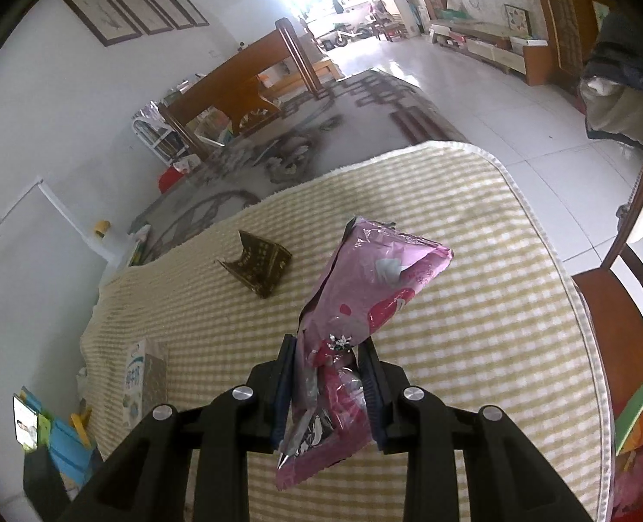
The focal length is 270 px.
<question>Find the pink foil wrapper. Give the pixel, then the depth in meters.</question>
<answer>x=368, y=281, 0.10 m</answer>
<question>Is the distance from the camera to pixel x=416, y=70 smaller than the distance from the camera to pixel x=403, y=271?</question>
<answer>No</answer>
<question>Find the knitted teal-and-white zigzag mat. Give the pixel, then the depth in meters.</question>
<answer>No knitted teal-and-white zigzag mat in view, so I can't say.</answer>
